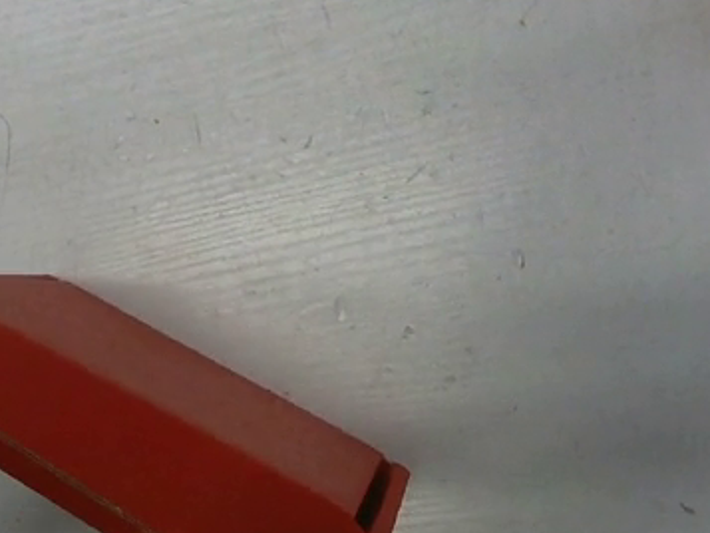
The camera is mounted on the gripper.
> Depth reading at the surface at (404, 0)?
about 22.2 centimeters
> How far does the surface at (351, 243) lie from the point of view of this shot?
about 22.4 centimeters
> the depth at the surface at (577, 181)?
about 21.6 centimeters
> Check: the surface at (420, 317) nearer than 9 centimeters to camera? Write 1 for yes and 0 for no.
0
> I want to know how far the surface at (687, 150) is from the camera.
about 21.2 centimeters
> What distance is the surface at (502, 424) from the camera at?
about 21.9 centimeters
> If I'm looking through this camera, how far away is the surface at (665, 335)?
about 21.3 centimeters
